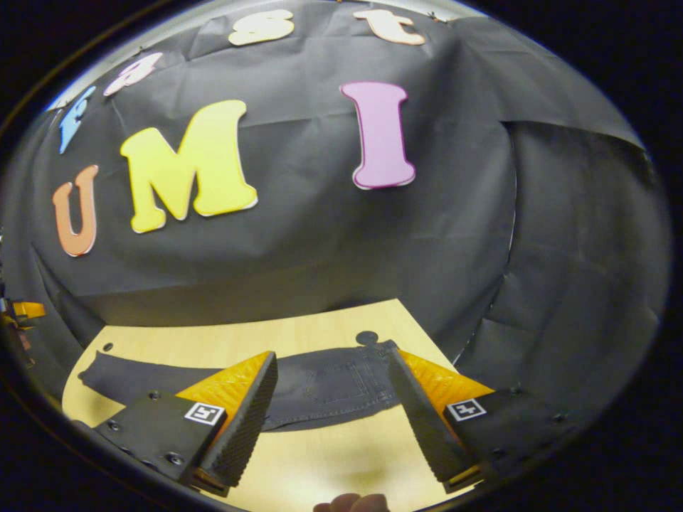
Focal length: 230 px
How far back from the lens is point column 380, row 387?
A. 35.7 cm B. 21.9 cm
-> A.
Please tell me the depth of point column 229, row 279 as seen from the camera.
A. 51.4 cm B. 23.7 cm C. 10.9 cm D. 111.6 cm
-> A.
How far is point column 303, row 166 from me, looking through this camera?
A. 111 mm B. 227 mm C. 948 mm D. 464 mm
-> D.
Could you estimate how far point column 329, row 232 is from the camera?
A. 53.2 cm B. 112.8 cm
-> A.
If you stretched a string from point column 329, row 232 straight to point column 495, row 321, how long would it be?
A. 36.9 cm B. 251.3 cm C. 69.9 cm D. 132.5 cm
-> C.
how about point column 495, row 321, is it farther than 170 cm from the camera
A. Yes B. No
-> B.
